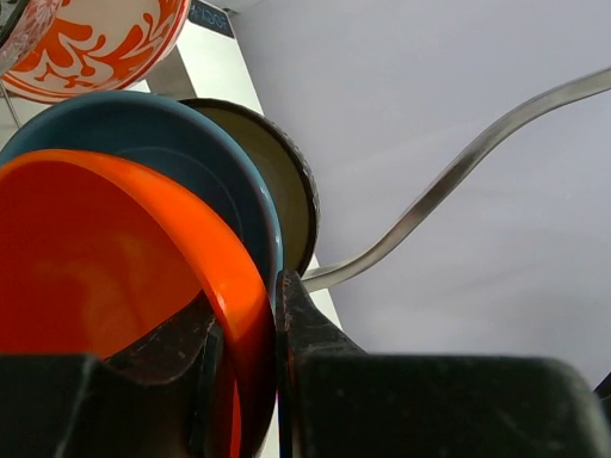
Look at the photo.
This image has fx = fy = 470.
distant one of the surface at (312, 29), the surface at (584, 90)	the surface at (312, 29)
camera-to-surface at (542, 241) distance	58 centimetres
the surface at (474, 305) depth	61 centimetres
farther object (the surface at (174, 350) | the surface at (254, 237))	the surface at (254, 237)
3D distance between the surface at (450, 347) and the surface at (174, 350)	61 centimetres
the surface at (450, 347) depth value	63 centimetres
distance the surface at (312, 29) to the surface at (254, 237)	50 centimetres
